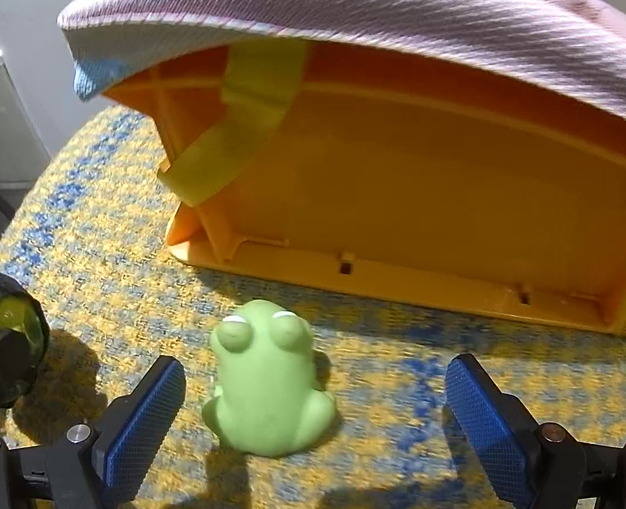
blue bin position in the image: not in the image
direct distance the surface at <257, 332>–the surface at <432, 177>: 81 mm
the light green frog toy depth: 119 mm
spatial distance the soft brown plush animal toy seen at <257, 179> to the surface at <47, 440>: soft brown plush animal toy not found
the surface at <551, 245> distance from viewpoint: 128 mm
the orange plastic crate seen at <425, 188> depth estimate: 118 mm
